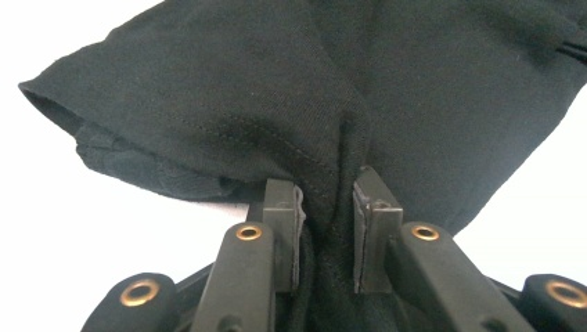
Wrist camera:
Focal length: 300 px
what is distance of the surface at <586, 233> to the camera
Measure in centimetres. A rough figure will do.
About 14 centimetres
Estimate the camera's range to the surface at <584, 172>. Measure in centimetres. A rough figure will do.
About 15 centimetres
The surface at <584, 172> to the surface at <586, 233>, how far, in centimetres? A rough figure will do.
About 3 centimetres
